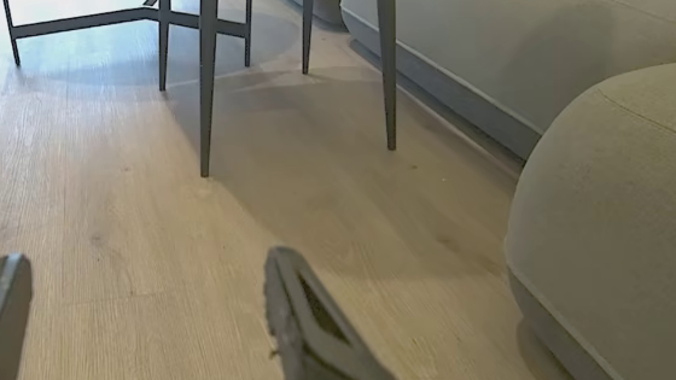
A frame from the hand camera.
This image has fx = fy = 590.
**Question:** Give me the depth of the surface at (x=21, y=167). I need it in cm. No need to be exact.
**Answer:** about 111 cm

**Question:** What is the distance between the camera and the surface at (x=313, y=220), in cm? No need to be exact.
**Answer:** about 103 cm

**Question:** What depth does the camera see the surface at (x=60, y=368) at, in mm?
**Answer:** about 696 mm

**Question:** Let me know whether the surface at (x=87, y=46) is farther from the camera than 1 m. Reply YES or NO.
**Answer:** YES

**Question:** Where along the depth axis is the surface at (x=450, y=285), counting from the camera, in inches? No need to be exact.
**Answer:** about 36 in

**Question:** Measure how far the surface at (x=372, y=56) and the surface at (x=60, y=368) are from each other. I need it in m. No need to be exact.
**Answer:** about 1.28 m

